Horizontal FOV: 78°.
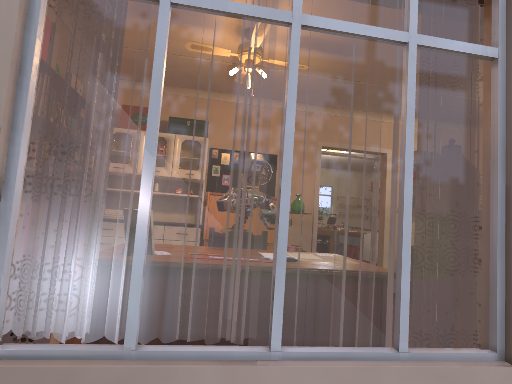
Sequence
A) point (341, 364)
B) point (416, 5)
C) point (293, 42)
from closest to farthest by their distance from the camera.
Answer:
point (341, 364), point (293, 42), point (416, 5)

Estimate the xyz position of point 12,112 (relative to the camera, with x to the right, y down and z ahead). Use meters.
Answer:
(-0.759, -0.248, 0.976)

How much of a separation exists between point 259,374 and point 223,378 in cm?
11.4

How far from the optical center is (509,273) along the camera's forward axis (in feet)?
3.914

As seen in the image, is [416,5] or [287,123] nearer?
[287,123]

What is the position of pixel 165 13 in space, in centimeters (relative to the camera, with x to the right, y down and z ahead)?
(-31.1, -61.4, 107.6)

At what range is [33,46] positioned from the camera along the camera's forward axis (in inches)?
39.44

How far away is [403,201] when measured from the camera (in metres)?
1.166

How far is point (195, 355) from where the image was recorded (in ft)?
3.314

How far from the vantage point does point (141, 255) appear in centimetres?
100.6

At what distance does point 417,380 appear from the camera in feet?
3.528

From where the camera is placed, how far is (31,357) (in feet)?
3.074

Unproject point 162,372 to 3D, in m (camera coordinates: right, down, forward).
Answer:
(-0.284, 0.548, 0.950)

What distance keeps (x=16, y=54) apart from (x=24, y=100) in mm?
140

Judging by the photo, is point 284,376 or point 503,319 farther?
point 503,319

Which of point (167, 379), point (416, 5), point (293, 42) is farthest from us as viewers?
point (416, 5)

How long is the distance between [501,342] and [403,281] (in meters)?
0.463

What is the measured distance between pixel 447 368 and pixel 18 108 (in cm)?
167.1

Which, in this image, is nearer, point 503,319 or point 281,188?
point 281,188

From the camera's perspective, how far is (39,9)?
39.88 inches

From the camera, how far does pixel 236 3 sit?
1121 millimetres

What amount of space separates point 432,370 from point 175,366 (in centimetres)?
87.3

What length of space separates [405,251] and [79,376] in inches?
44.77
